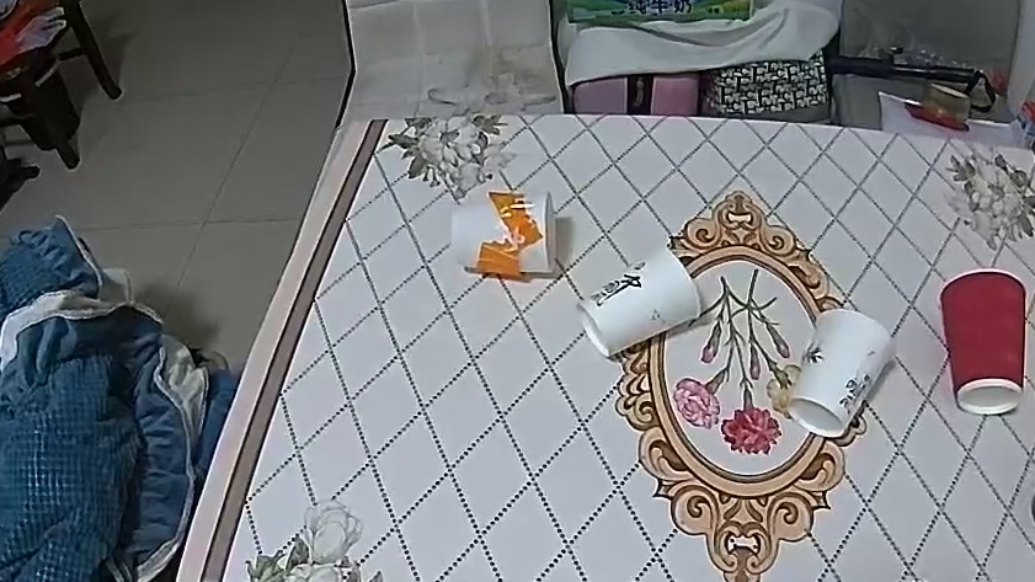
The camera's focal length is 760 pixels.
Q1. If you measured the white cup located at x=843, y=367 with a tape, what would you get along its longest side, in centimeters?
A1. About 11.0 cm.

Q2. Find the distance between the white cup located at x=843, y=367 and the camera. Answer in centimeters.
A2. Around 59.2 cm.

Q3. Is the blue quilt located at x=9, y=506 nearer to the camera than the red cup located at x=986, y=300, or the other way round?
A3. That would be the red cup.

